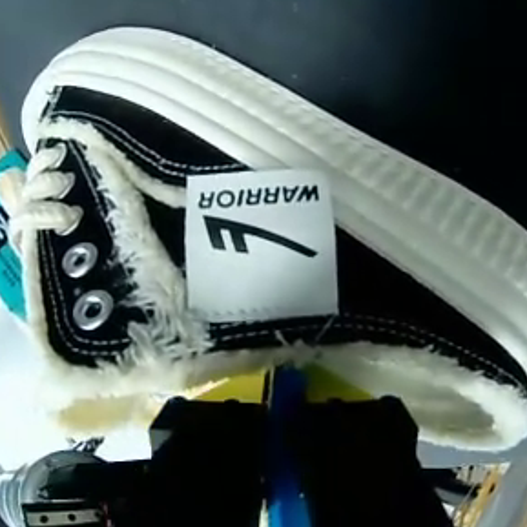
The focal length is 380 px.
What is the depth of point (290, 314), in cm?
8.7
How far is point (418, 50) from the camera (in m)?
0.084
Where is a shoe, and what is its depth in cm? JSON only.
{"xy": [442, 325], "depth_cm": 8.5}
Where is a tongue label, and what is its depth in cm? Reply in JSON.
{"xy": [259, 228], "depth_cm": 9.3}
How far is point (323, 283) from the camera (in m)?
0.089
